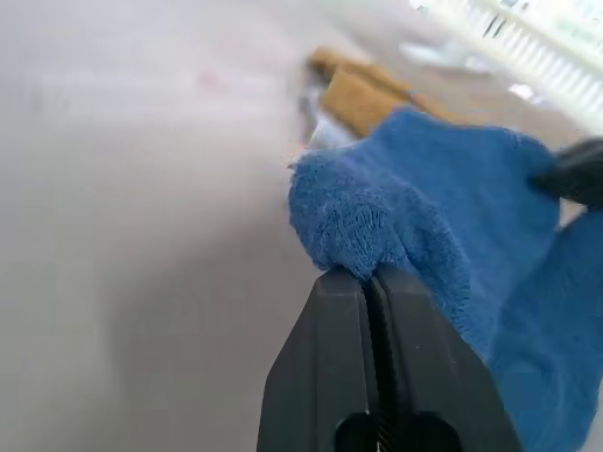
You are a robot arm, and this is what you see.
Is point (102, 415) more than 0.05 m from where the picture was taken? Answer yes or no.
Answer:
yes
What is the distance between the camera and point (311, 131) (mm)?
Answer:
roughly 290 mm
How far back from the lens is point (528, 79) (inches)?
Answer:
roughly 15.4 in
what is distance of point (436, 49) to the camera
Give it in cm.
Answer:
roughly 54.3 cm
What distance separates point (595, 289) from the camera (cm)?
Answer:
roughly 18.7 cm
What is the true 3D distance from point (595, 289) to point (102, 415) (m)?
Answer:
roughly 0.191 m
